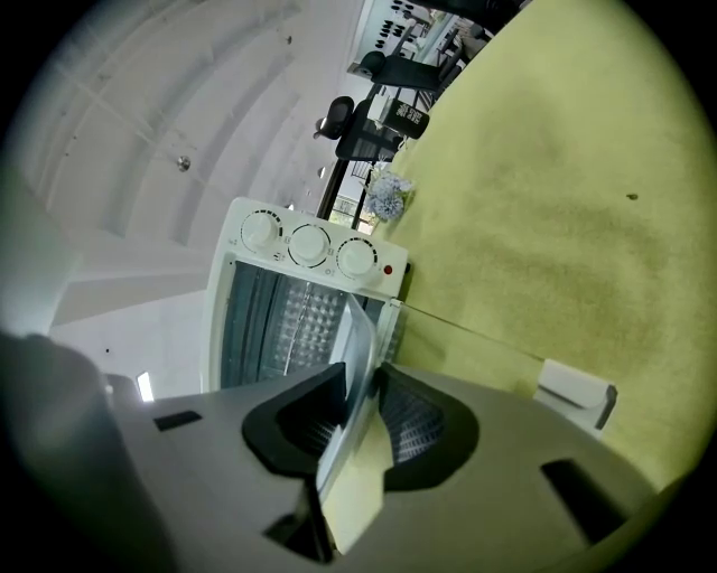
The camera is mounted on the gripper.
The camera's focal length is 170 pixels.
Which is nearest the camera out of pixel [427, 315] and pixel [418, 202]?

pixel [427, 315]

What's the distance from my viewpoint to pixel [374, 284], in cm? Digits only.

22.6

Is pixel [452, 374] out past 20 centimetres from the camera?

Nope

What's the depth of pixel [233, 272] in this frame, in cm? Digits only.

19.6

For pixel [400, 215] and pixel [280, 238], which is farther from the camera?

pixel [400, 215]

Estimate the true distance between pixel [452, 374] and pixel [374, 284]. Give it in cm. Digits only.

13.9

